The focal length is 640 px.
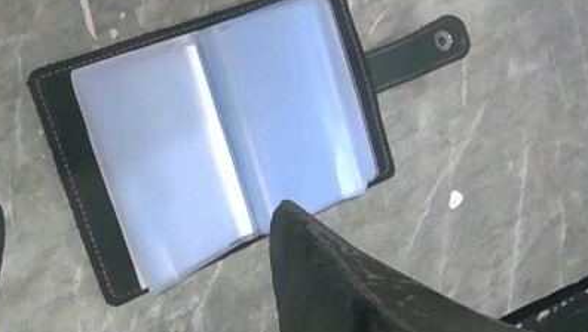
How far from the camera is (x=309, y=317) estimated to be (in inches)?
4.36

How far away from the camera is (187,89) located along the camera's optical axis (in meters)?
0.269

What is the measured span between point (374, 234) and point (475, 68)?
0.108 metres

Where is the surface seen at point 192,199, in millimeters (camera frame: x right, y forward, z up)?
(-43, 269, -14)

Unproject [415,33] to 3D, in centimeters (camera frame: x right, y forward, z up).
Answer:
(5.7, 32.4, 6.5)

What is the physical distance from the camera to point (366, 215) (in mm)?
334

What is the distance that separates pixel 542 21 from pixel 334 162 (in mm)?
168

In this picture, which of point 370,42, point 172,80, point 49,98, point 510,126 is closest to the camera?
point 49,98

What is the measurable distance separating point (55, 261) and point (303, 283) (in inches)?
6.70

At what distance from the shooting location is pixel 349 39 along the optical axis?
0.318m

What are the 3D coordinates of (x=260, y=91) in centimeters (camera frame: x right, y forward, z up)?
(-1.6, 28.6, 3.3)

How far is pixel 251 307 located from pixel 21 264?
0.356 ft

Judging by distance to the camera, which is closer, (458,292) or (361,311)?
(361,311)

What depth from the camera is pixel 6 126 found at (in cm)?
23.9

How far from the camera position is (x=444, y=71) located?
357 mm

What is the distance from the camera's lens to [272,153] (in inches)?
11.45

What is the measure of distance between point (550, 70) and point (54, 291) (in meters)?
0.301

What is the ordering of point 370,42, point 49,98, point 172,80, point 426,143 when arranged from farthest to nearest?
point 426,143 > point 370,42 > point 172,80 > point 49,98

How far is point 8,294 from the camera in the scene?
0.243m

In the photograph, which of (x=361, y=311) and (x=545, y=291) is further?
(x=545, y=291)

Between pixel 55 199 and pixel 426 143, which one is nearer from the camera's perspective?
pixel 55 199

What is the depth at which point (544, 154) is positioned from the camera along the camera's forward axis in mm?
399
